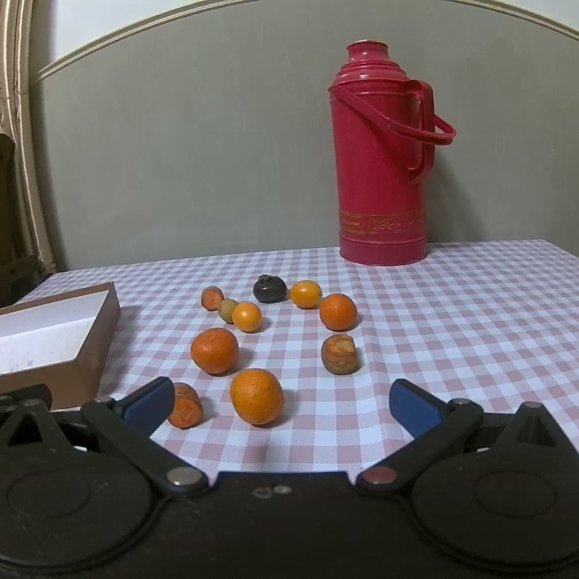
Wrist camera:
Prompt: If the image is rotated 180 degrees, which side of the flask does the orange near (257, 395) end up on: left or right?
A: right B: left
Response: A: right

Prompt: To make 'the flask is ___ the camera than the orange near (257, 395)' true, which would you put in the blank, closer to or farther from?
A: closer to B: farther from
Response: B: farther from

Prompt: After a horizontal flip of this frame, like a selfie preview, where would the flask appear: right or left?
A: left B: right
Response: A: left

